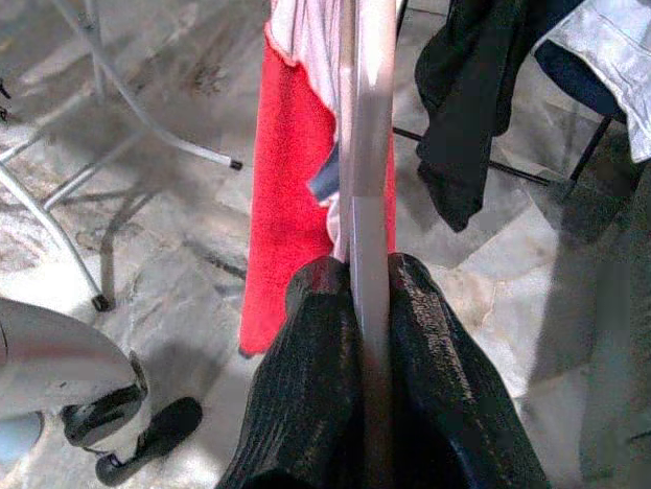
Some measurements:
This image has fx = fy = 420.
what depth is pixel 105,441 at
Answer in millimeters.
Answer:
506
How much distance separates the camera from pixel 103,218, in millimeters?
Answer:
1015
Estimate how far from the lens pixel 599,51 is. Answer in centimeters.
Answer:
48.0
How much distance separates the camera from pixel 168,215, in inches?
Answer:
40.0
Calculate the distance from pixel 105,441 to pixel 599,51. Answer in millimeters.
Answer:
739
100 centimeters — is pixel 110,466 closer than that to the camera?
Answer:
Yes
